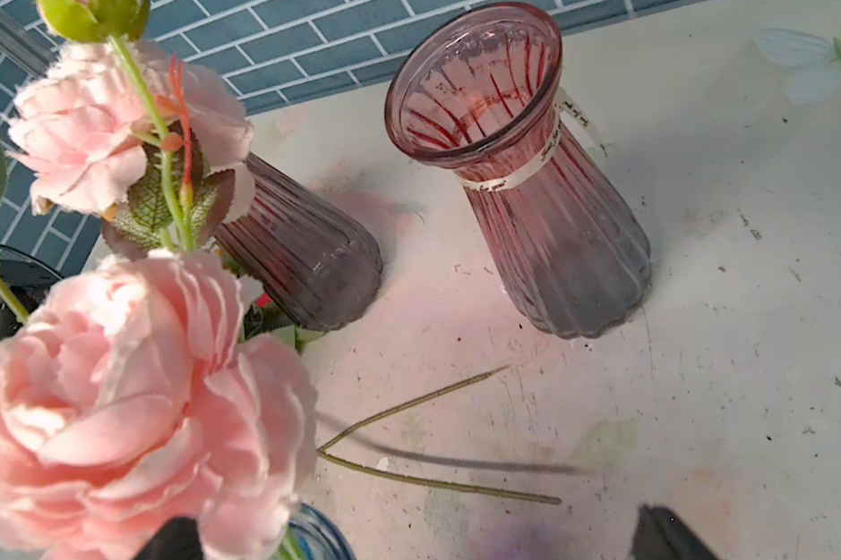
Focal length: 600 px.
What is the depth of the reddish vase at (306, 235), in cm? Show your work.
Physical size ≈ 8.9 cm
Edges: (267, 293), (328, 203)
Size in the image = √((328 - 267)² + (293 - 203)²) = 109 px
Distance = focal length · physical size / size in the image = 600 · 8.9 / 109 = 49.0 cm
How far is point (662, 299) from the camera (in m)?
0.428
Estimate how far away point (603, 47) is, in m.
0.581
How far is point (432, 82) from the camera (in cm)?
34.4
